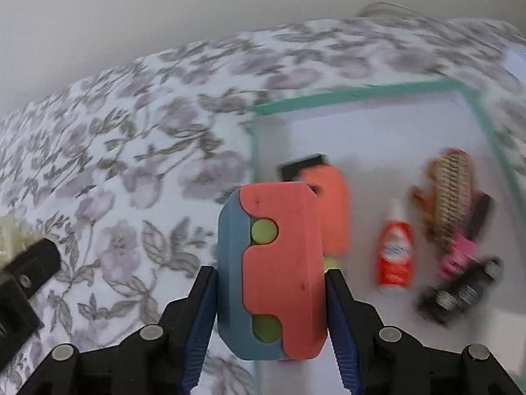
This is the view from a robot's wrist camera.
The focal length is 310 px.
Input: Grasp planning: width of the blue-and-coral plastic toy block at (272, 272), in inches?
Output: About 1.5 in
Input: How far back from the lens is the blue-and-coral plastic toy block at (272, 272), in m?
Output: About 0.106 m
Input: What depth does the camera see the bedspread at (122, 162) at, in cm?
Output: About 35.8 cm
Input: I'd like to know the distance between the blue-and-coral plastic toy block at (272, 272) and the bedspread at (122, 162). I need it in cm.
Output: About 31.9 cm
